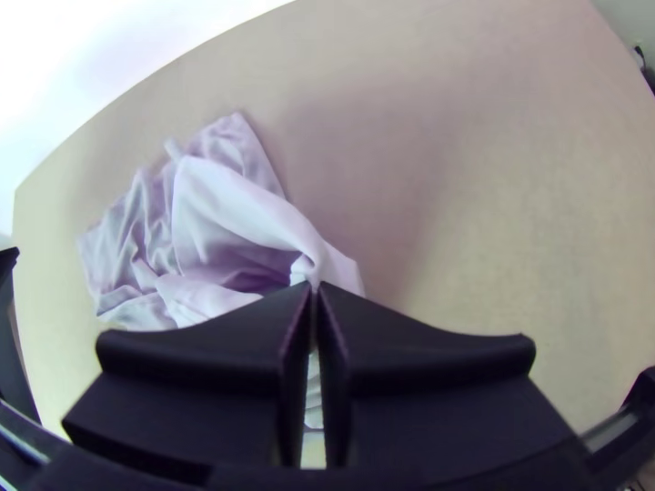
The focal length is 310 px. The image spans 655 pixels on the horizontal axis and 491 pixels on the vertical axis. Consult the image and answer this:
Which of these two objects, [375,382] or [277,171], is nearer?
[375,382]

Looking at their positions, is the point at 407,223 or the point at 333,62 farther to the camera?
the point at 333,62

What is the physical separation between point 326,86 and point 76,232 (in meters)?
0.429

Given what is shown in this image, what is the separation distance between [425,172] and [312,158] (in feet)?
0.349

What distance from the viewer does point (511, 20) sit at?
0.245 m

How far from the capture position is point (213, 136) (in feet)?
1.000

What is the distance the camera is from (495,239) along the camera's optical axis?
24.3 centimetres

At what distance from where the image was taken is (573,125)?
0.226 meters

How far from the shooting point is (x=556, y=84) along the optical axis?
231 millimetres

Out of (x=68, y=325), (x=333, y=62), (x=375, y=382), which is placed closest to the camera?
(x=375, y=382)

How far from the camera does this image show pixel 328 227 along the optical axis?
0.917ft

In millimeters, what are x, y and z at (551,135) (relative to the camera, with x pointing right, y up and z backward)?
(220, 99, -232)

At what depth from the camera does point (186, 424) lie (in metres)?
0.033

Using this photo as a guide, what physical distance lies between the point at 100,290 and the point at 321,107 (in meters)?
0.355

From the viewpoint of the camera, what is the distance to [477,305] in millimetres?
242

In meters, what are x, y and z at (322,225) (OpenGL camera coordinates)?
(-0.004, 0.018, -0.281)

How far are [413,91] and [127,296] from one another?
0.388 m

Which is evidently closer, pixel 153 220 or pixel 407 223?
pixel 407 223

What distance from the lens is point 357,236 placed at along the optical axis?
272 millimetres

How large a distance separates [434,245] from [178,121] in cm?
32.8

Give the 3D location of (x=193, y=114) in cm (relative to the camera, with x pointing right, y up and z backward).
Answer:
(-16.5, 15.8, -33.3)

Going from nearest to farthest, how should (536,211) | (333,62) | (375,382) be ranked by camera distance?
(375,382) → (536,211) → (333,62)

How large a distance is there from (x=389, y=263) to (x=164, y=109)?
345mm
